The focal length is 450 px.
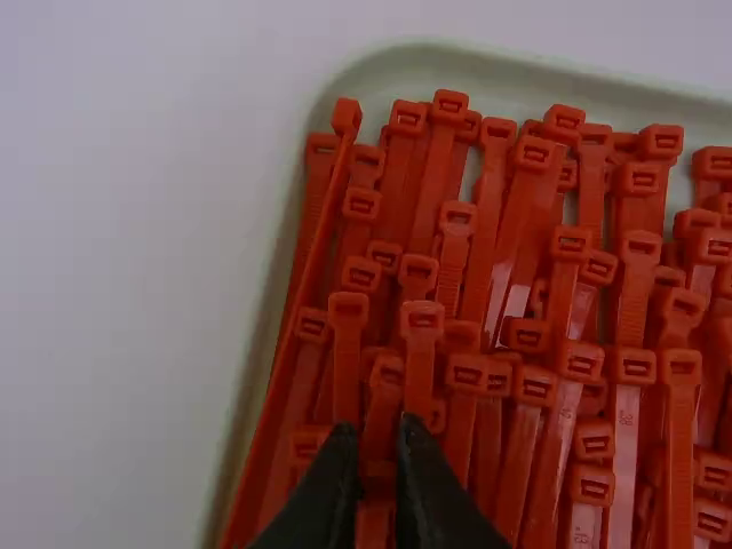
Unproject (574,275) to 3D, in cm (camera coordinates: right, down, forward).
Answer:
(4.9, -0.1, 11.0)

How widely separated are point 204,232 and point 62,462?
0.233 feet

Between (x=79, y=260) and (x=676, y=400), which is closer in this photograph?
(x=676, y=400)

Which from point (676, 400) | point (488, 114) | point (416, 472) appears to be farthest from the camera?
point (488, 114)

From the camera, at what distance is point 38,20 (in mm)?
132

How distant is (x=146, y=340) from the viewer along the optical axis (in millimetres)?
120

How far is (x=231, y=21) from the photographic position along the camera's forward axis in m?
0.131

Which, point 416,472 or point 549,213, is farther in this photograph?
point 549,213

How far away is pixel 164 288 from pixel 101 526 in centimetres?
6.3

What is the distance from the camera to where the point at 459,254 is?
0.370 ft

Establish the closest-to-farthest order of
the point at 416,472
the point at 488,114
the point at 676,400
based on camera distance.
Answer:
the point at 416,472
the point at 676,400
the point at 488,114

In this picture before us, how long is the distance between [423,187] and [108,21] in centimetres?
10.8

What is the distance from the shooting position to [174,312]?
4.76 inches

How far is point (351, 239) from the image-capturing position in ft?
0.372

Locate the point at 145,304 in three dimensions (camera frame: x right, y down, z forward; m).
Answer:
(-0.063, 0.007, 0.121)

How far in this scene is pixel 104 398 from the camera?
0.118 metres

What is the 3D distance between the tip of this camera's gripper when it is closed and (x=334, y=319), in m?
0.029

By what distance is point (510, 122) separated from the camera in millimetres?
120

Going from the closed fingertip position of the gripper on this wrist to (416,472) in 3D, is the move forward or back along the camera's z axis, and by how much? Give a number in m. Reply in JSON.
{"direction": "back", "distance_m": 0.026}

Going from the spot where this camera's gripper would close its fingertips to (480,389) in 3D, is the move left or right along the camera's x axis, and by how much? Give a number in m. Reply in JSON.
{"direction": "right", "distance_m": 0.023}

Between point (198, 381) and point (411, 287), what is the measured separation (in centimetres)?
6.2

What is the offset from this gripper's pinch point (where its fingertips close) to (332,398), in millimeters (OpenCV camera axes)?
(-11, -6, 12)

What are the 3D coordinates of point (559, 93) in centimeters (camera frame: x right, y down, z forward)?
(5.1, -5.1, 12.2)

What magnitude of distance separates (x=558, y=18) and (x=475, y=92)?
3.6 centimetres

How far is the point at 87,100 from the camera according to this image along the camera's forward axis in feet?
0.423

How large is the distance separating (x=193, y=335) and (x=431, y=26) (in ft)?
0.364
